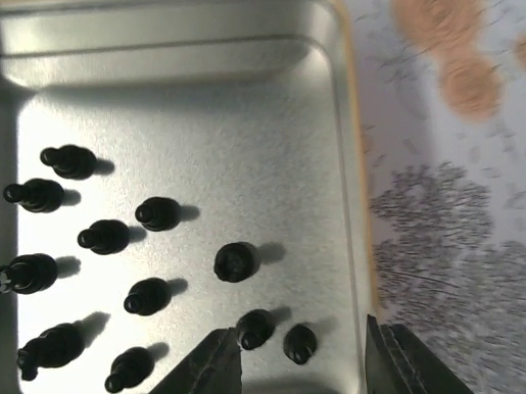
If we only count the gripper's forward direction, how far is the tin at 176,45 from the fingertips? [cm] around 14.2 centimeters
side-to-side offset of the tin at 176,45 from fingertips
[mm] left by 66 millimeters
